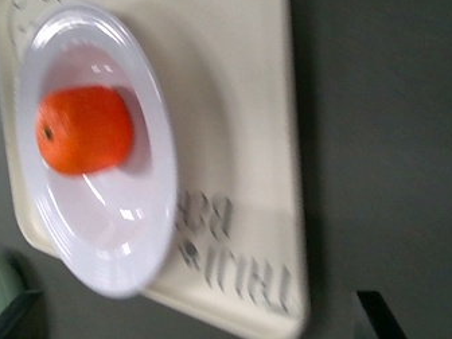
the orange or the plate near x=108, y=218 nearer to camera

The orange.

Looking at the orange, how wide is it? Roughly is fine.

Around 7 centimeters.

